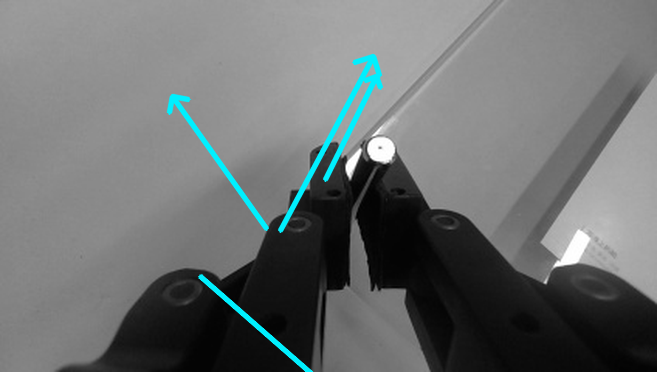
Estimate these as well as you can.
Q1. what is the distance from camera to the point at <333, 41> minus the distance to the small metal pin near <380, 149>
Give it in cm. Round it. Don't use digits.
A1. six centimetres

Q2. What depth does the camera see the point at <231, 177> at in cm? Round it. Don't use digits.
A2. twelve centimetres

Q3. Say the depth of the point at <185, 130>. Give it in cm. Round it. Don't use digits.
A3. twelve centimetres

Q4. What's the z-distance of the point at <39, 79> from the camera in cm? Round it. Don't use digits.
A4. eleven centimetres

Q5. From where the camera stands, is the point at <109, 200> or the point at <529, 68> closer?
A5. the point at <109, 200>

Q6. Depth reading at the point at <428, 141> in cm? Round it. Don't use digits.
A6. fifteen centimetres

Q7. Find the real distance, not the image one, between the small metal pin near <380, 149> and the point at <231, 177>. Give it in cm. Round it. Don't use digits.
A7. six centimetres

